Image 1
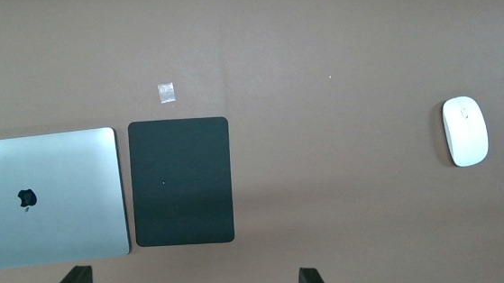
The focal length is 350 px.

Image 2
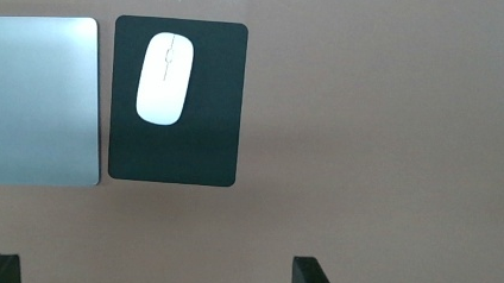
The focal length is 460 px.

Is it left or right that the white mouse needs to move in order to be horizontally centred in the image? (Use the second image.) Right
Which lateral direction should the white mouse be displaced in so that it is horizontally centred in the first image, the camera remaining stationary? Left
